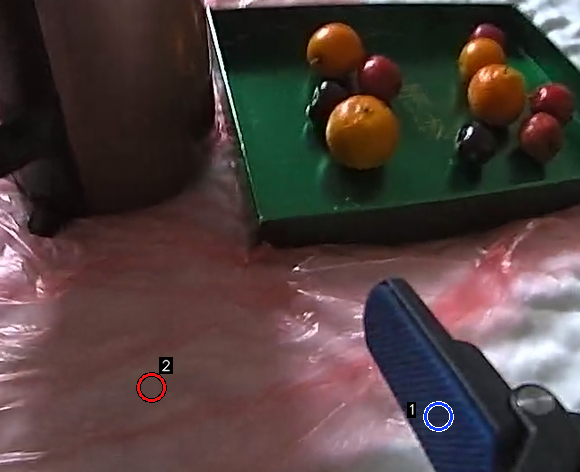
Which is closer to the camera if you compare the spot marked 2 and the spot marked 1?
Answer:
The spot marked 1.
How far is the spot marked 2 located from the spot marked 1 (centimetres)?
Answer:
14.7 cm.
